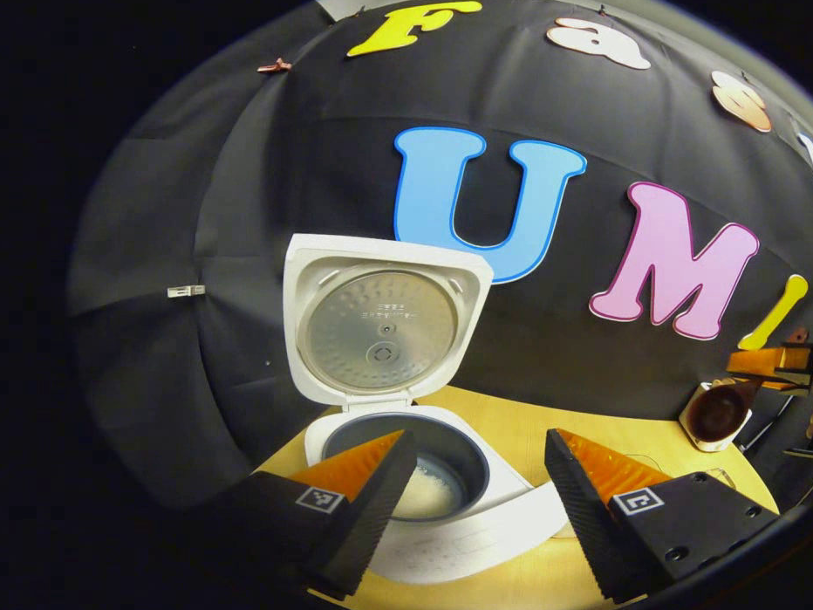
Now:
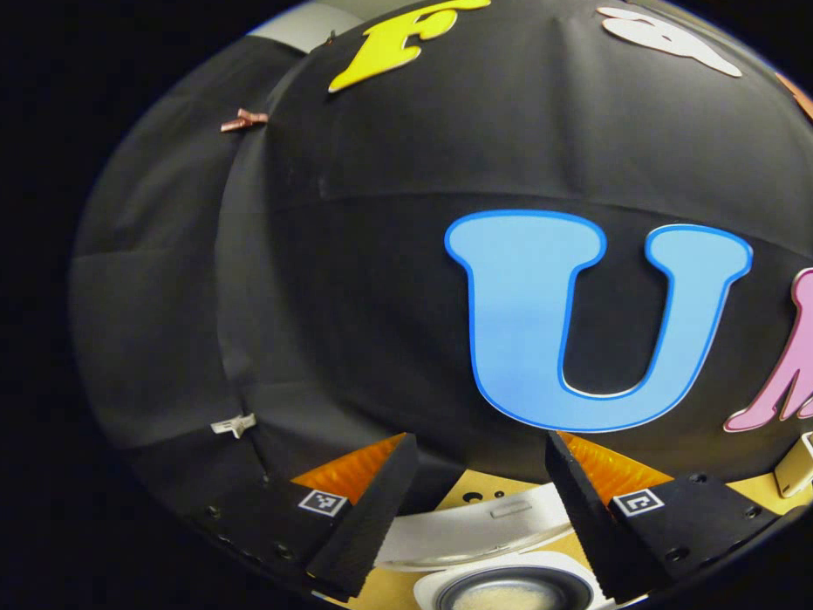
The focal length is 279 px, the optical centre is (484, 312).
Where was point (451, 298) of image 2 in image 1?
[390, 174]
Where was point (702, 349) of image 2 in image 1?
[554, 220]
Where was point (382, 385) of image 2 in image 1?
hidden
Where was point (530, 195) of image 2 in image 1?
[449, 120]
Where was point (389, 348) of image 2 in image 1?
[337, 215]
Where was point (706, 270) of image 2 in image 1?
[551, 167]
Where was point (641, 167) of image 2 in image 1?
[519, 110]
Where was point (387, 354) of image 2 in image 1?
[335, 220]
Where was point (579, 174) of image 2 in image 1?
[480, 111]
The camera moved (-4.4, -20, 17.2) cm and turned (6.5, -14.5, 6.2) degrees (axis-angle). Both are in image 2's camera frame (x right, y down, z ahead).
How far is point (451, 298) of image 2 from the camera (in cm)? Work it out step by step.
Same point in image 1: (390, 174)
Lens distortion: too large to triangulate
Depth ≈ 33.3 cm
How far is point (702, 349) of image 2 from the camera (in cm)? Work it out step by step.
Same point in image 1: (554, 220)
Lens distortion: too large to triangulate
Depth ≈ 25.7 cm
